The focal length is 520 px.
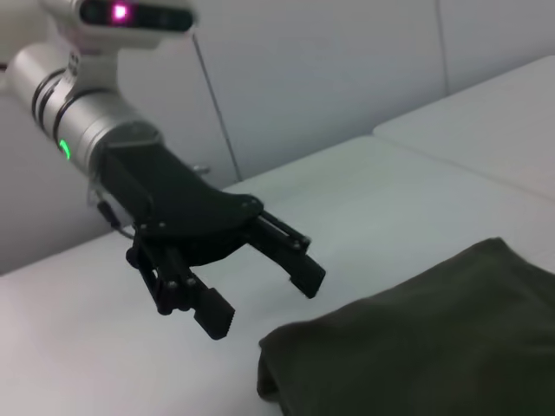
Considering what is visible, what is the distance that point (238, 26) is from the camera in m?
0.78

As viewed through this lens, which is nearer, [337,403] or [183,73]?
[337,403]

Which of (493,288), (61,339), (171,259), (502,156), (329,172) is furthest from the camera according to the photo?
(329,172)

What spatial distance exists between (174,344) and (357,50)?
22.92 inches

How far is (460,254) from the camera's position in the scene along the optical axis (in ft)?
1.58

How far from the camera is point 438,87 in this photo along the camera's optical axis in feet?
3.05

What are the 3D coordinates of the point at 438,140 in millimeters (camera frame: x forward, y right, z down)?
(738, 218, -96)

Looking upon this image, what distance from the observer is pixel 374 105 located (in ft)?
2.96

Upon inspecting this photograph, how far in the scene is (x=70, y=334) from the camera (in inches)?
20.94

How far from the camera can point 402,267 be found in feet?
1.60

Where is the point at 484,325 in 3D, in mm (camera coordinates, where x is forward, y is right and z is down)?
(395, 151, 87)

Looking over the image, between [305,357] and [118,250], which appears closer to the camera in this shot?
[305,357]

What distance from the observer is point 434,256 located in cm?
49.0

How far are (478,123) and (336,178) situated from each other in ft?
0.75

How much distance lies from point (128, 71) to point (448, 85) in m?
0.54

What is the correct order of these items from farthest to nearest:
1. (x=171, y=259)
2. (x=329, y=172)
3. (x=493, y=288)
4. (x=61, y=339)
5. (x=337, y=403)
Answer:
(x=329, y=172), (x=61, y=339), (x=493, y=288), (x=337, y=403), (x=171, y=259)

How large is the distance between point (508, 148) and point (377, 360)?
0.39m

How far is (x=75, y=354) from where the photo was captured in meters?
0.50

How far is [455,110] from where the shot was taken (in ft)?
2.72

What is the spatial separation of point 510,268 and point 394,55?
53.1 cm

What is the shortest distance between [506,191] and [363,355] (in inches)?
10.86

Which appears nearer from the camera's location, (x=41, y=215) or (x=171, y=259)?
(x=171, y=259)

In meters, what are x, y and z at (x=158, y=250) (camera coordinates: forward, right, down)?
(0.312, -0.074, 0.024)
